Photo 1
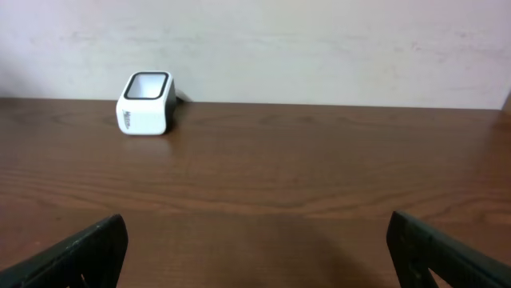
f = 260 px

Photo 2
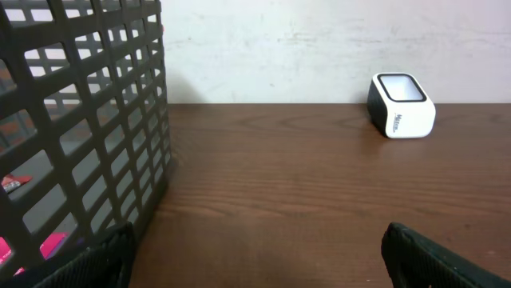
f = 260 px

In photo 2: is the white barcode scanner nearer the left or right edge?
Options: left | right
right
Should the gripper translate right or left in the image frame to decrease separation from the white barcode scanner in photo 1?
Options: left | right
left
